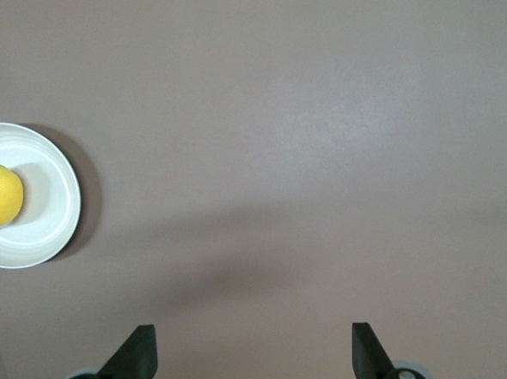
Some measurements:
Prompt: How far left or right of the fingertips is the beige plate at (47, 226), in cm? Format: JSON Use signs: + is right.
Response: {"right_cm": -31.4}

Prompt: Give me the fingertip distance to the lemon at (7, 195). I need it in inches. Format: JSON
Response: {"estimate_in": 17.4}

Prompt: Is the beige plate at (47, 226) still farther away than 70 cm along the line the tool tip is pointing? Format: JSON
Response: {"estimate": false}

